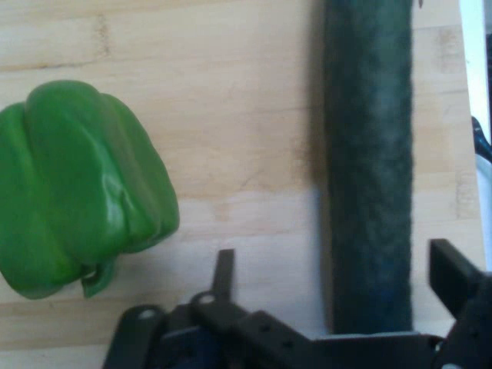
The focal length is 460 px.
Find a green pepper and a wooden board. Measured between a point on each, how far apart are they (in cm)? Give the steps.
Green pepper: at (88, 196), depth ≈ 17.2 cm
Wooden board: at (219, 76), depth ≈ 23.6 cm
Difference across the image ≈ 7.4 cm
Depth difference = 23.6 - 17.2 = 6.4 cm
Total distance = √(difference across the image² + depth difference²) = √(7.4² + 6.4²) = 9.8 cm
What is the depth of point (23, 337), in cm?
23.6
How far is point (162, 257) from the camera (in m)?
0.234
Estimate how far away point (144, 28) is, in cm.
23.8
